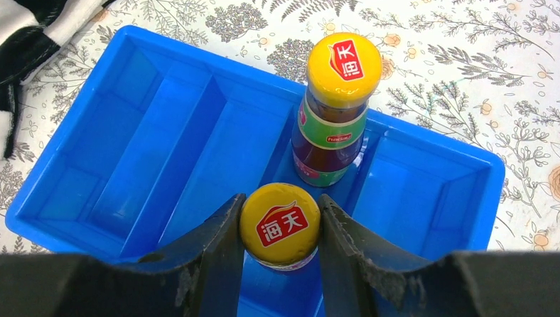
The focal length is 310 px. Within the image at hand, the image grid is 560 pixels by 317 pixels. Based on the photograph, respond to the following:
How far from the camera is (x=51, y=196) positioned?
0.265m

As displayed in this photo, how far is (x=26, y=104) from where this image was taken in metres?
0.366

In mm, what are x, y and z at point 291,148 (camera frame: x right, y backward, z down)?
(12, -320, -11)

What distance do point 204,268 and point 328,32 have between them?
1.136 feet

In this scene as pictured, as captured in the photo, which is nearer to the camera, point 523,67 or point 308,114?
point 308,114

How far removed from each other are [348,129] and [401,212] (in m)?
0.171

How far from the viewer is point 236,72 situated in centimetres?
26.1

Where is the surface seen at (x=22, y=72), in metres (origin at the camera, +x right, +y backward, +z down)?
(-0.292, -0.349, -0.097)

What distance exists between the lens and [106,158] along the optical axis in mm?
314

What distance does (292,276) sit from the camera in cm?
29.3

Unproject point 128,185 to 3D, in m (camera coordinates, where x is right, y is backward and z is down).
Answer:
(-0.161, -0.327, 0.029)

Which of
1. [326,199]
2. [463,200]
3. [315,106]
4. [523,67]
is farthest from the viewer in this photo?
[523,67]

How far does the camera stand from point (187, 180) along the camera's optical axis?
0.322 m

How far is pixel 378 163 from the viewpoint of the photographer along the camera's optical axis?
0.313 meters

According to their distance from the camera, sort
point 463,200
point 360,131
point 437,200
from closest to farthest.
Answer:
point 360,131
point 463,200
point 437,200

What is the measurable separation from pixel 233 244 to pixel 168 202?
0.697 ft

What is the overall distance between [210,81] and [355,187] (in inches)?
6.74

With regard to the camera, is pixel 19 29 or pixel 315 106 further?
pixel 19 29

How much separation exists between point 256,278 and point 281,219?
20.2 cm

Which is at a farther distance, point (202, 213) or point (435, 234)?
point (202, 213)

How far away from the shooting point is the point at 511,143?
1.030ft

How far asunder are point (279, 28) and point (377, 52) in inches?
10.30

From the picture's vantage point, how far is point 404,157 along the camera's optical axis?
0.282m
